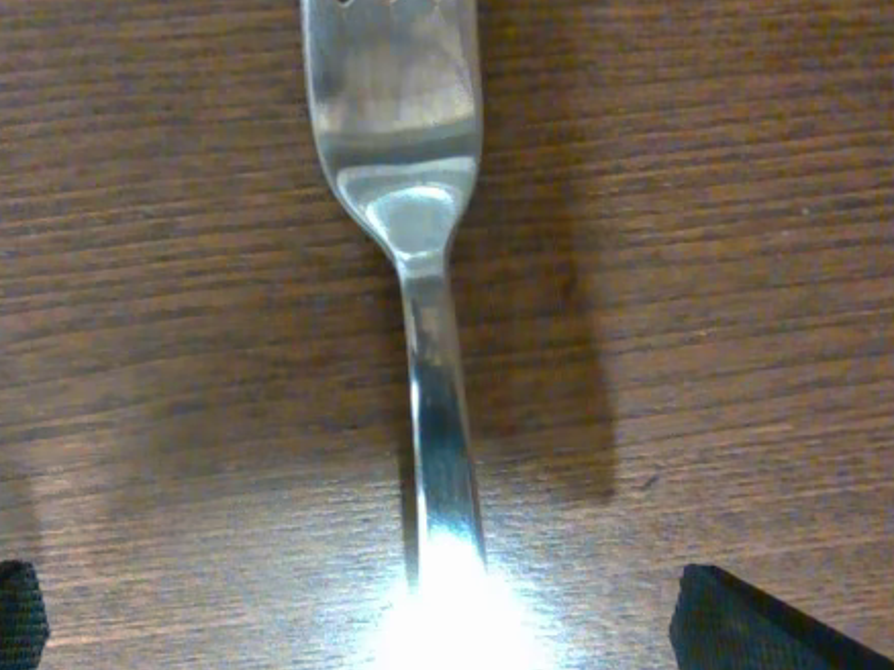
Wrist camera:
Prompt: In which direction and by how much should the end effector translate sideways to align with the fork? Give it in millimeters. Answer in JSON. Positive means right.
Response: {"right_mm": 6}

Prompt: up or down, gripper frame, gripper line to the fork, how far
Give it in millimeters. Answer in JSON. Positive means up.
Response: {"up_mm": 72}

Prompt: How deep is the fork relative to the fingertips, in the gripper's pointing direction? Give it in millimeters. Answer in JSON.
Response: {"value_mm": 33}

